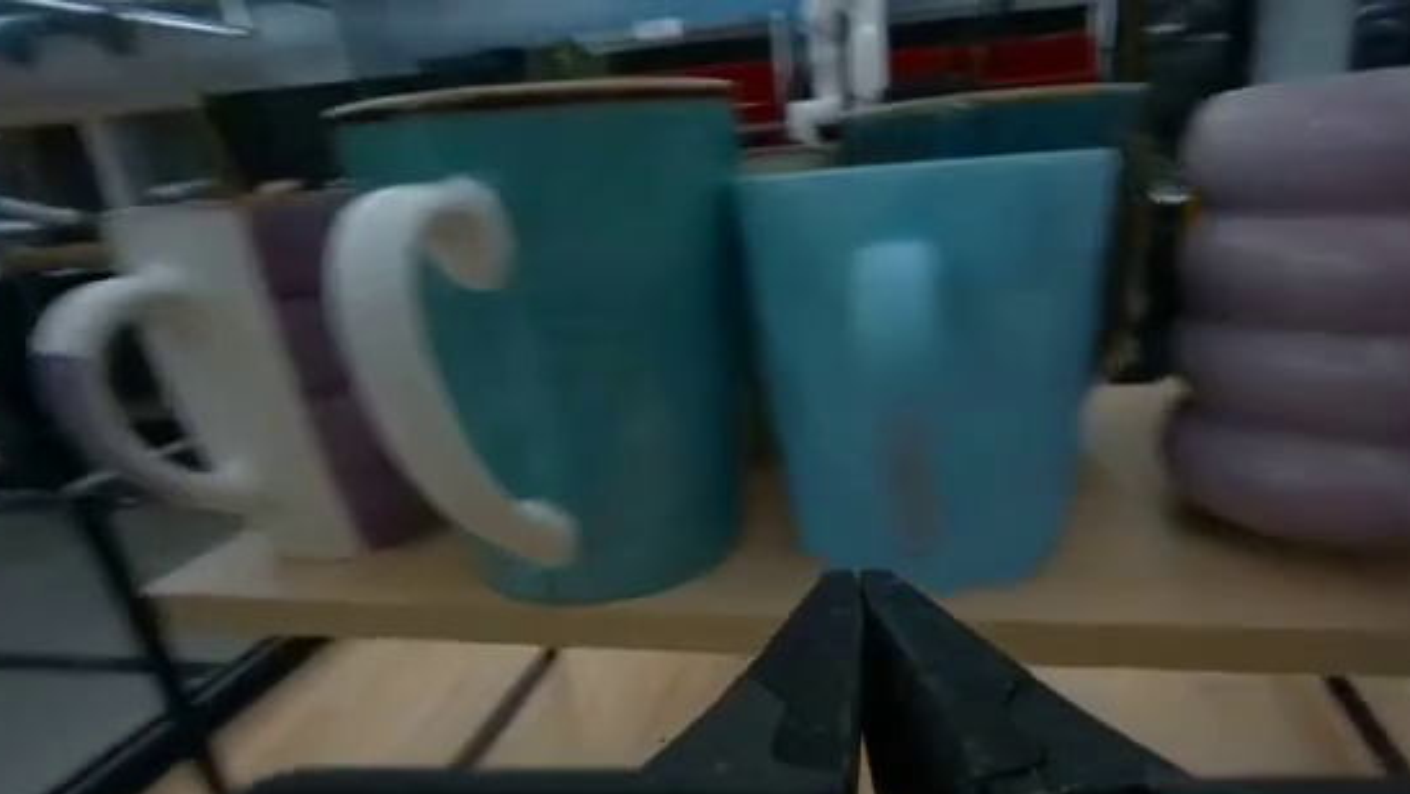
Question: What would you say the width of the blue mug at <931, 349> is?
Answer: 78mm

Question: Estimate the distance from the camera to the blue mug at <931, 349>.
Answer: About 171mm.

